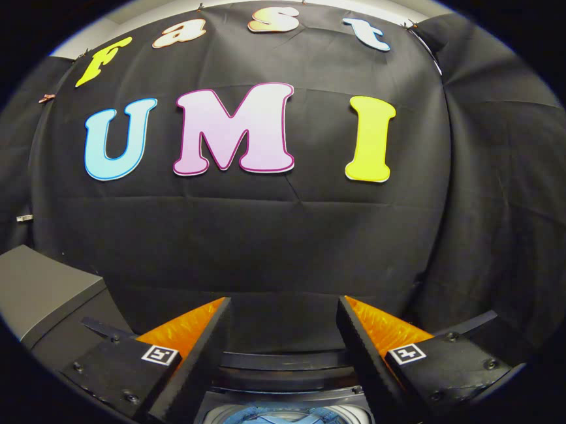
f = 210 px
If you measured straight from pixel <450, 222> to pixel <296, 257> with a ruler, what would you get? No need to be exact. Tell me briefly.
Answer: Approximately 58cm.
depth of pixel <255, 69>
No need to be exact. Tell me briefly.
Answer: Roughly 49cm from the viewpoint.
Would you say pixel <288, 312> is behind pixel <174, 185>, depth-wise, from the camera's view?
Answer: yes
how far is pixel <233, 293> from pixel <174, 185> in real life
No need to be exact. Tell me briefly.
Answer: About 41cm apart.
